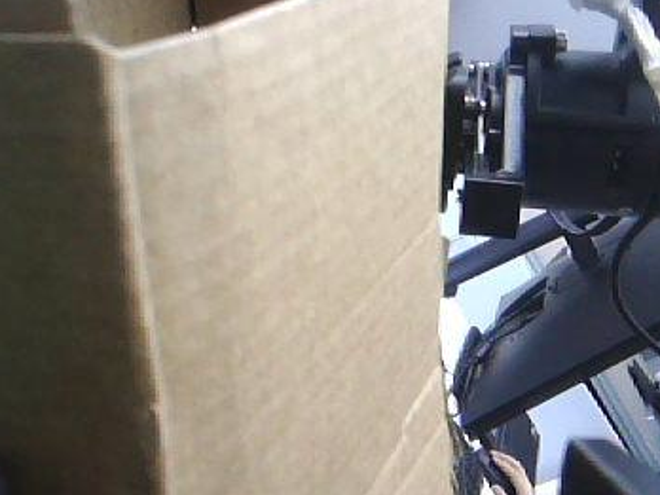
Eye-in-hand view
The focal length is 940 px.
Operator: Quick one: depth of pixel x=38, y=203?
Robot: 98 millimeters
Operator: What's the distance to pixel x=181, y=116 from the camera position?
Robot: 101 millimeters
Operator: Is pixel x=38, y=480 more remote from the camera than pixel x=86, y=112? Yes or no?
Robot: yes
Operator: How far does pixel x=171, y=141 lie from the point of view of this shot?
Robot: 101 millimeters
